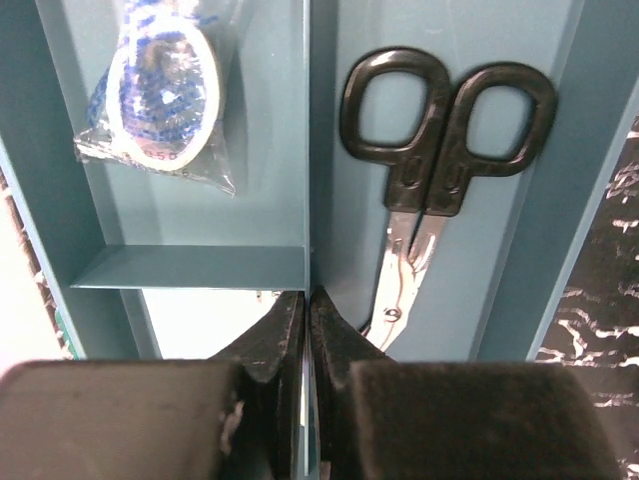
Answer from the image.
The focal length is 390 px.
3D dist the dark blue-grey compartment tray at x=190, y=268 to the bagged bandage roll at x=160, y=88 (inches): 2.2
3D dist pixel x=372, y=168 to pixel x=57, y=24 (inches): 3.7
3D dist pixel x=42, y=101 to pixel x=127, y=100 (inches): 1.0
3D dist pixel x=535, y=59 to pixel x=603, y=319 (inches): 12.1
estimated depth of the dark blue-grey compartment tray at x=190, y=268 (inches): 5.0
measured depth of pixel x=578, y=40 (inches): 4.0
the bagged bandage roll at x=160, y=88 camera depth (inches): 3.9
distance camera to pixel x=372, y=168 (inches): 4.8
